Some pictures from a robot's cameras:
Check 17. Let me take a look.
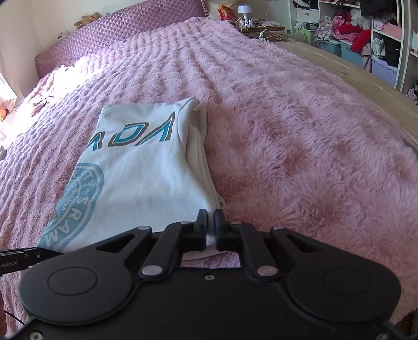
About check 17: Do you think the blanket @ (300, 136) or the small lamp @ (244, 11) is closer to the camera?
blanket
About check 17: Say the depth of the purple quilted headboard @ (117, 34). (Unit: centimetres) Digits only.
137.2
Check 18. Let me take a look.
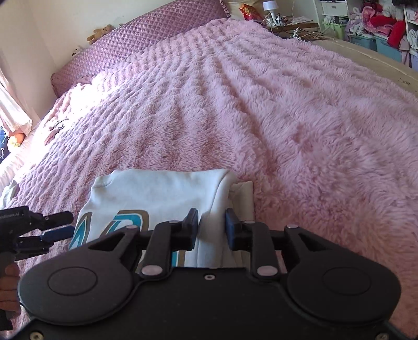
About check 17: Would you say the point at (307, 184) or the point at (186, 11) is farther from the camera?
point at (186, 11)
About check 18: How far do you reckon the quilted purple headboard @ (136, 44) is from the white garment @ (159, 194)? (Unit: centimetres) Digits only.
176.3
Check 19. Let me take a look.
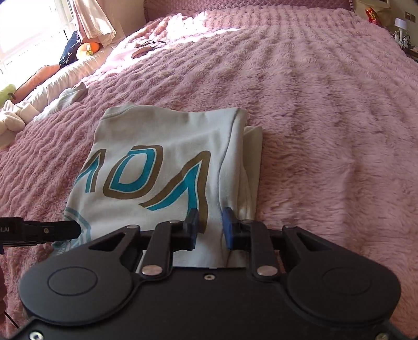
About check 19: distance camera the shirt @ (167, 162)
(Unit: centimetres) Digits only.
17.5
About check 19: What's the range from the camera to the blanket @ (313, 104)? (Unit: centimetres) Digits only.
23.3
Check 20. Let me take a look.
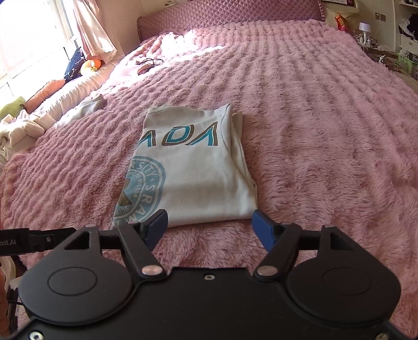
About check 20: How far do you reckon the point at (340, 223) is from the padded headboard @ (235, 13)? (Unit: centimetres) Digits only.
195.2
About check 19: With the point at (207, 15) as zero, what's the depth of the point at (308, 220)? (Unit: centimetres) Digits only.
-105.1
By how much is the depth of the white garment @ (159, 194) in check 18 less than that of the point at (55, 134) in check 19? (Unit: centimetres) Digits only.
17.7
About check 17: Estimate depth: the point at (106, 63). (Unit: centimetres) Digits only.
119.1
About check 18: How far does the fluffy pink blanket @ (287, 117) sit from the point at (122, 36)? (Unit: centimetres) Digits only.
183.2
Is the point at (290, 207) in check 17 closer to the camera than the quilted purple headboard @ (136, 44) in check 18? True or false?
true
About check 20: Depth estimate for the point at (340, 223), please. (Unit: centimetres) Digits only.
20.3
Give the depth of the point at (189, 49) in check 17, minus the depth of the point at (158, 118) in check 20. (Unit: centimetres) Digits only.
35.9
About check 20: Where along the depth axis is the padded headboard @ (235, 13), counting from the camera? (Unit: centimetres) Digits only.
139.1
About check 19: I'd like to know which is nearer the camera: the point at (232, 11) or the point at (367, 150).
point at (367, 150)
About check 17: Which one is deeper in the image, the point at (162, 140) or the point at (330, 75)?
point at (330, 75)
